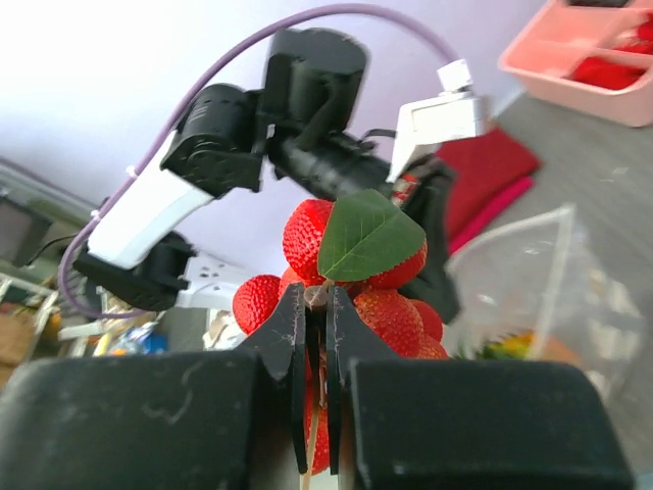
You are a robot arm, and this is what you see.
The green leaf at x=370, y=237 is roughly 3 cm across.
